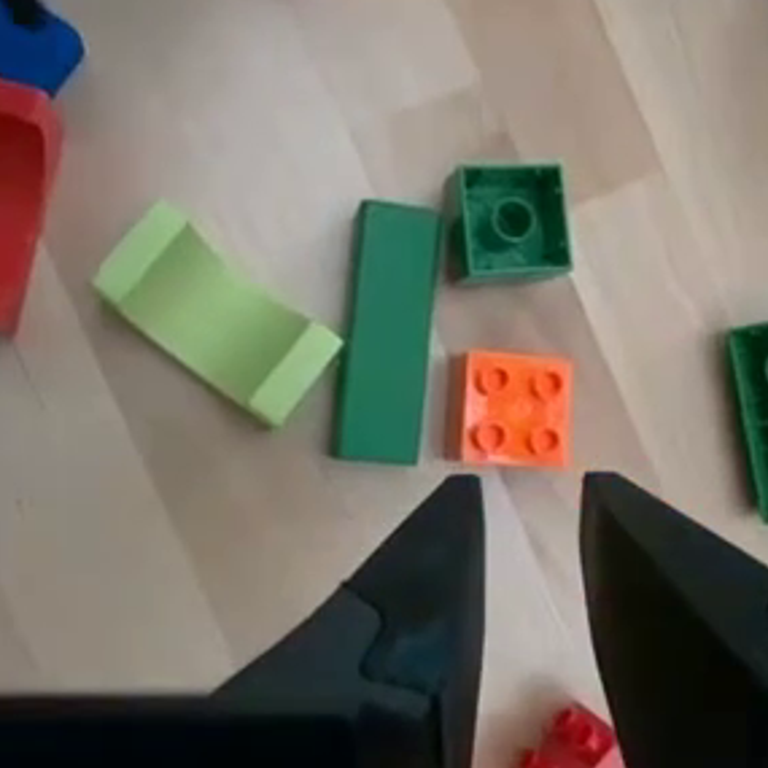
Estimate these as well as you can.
Input: If paper is unrolled rightward across the image from beyond both, which of the green bar or the orange square block located at <518, 408> vanishes under it second?
Output: the orange square block
Input: Which would a vertical shutter slit moving right-to-left across the frame expose last, the orange square block located at <518, 408> or the green bar?
Output: the green bar
Input: To push the small green cube located at <513, 219> aside, should the gripper travel along the left or right part of the frame?
Output: right
Input: Should someone behind the camera, looking the same way, grab the small green cube located at <513, 219> with their right or left hand to avoid reaching across their body?
Output: right
